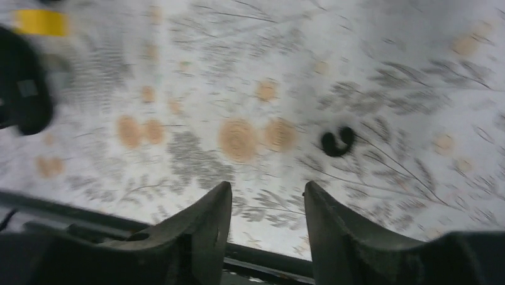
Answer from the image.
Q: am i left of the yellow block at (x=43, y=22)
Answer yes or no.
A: No.
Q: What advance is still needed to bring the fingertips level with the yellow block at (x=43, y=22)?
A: Approximately 21.7 cm.
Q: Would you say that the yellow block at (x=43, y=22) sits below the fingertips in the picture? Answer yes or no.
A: No.
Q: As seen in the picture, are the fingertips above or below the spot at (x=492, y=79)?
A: Below.
